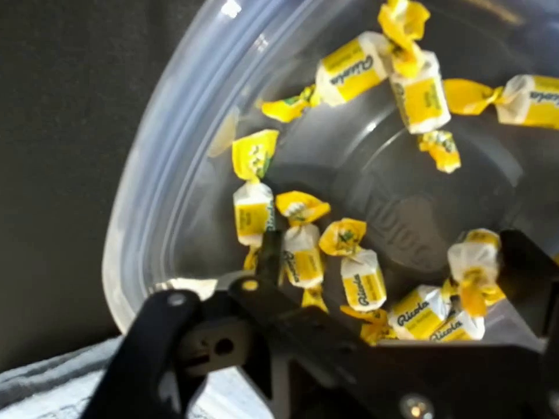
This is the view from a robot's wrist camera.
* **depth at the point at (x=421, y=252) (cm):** 16.3
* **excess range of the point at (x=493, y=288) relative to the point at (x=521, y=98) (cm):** 2.2
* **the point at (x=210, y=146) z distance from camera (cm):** 16.0
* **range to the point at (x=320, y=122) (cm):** 14.9
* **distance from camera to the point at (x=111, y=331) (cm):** 21.5
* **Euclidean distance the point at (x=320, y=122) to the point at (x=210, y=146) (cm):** 4.2
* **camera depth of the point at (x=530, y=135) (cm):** 13.9
